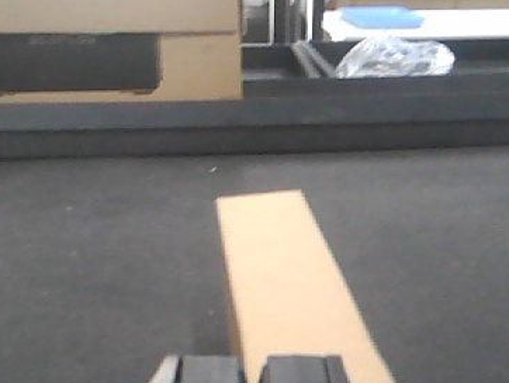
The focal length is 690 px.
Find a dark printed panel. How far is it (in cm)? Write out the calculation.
Pixel: (63, 64)
Opposite edges: (63, 34), (63, 90)
Size in the image = 90 - 34 = 56 px
Real size: about 7.2 cm
Depth = focal length * real size / size in the image = 690 * 7.2 / 56 = 88.7 cm
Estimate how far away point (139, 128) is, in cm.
91.9
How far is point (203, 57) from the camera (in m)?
0.926
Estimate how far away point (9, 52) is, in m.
0.894
